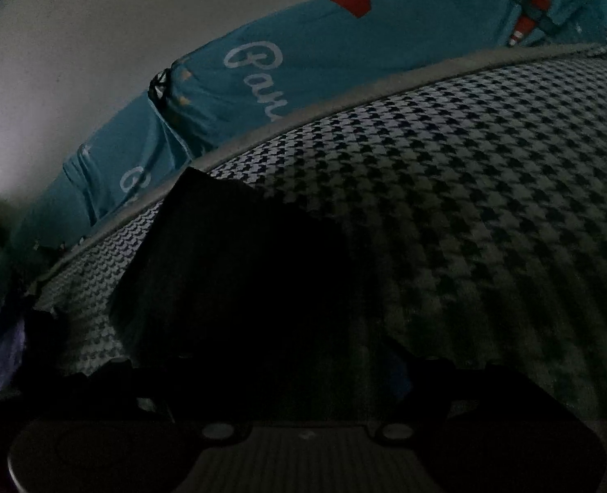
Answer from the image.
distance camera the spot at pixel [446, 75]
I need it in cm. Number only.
34.3
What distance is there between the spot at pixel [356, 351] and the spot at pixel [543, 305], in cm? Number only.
12.0
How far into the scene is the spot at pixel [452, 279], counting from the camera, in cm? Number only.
17.8
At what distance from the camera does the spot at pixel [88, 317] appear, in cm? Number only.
36.1
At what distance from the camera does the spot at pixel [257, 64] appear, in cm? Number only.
38.9
